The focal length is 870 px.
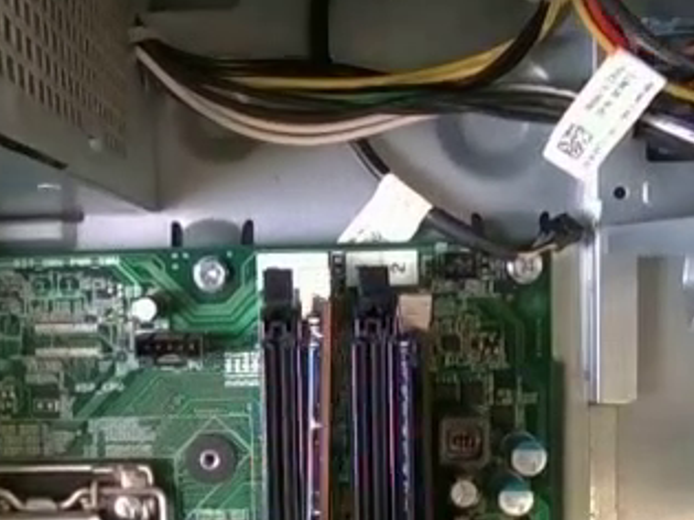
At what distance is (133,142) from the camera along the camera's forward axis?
175 millimetres

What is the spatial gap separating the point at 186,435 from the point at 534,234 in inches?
3.78

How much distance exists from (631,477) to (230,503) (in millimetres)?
102

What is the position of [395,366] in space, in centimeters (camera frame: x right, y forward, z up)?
(1.0, 18.8, -2.3)

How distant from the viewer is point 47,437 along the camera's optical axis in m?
0.197

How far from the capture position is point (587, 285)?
21.5 centimetres

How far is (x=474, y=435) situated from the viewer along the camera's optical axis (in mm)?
200

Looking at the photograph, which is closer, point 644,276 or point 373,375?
point 373,375

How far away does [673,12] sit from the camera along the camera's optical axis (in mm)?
195

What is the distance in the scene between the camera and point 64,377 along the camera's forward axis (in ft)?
0.649

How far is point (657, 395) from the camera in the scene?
0.743ft

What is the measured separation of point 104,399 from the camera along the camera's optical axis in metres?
0.199

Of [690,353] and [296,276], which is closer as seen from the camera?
[296,276]

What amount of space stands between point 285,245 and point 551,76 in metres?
0.074

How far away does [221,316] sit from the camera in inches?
7.92

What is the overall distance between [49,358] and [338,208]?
0.077 metres

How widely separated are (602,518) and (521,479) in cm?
3.7

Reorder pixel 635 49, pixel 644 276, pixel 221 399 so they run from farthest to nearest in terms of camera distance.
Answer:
1. pixel 644 276
2. pixel 221 399
3. pixel 635 49

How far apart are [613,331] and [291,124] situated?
91mm

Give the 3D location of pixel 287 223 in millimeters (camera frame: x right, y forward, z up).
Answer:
(-15, 212, 9)

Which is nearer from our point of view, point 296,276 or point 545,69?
point 296,276

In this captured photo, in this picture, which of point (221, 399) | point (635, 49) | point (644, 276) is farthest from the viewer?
point (644, 276)

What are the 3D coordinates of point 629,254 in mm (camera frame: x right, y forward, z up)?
(66, 214, 1)
